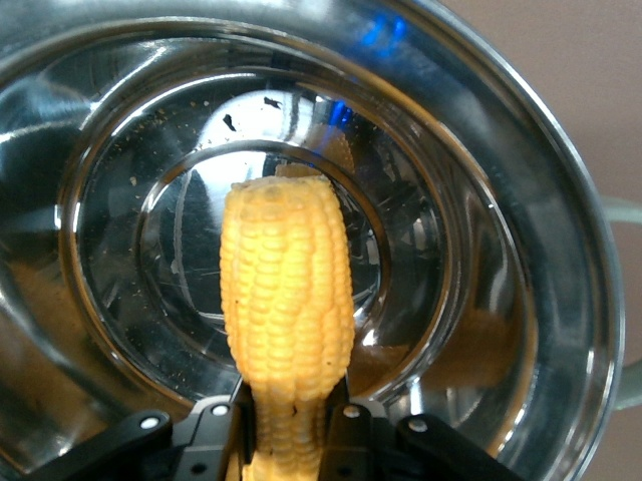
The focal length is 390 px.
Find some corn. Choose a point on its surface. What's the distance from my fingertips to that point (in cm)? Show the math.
Where the fingertips would meet: at (297, 383), depth ≈ 16.4 cm
Corn: at (286, 281), depth ≈ 11.7 cm
Forward = object depth - fingertip depth = 11.7 - 16.4 = -4.7 cm
Right of the fingertips ≈ 0.0 cm
Down from the fingertips ≈ -4.8 cm
Total distance = sqrt(forward^2 + right^2 + down^2) = sqrt((-4.7)^2 + 0.0^2 + (-4.8)^2) = 6.7 cm
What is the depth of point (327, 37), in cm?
9.8
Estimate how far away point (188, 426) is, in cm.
11.3
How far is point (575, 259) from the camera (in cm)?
10.3
